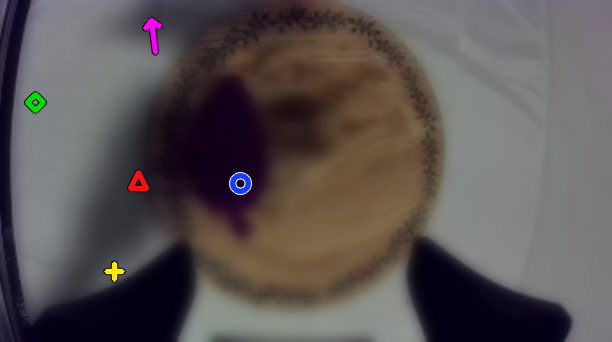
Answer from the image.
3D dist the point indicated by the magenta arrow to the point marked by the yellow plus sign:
22.6 centimetres
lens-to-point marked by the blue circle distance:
26.4 centimetres
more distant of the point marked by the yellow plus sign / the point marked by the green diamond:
the point marked by the yellow plus sign
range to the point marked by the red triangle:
27.6 centimetres
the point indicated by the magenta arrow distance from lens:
25.7 centimetres
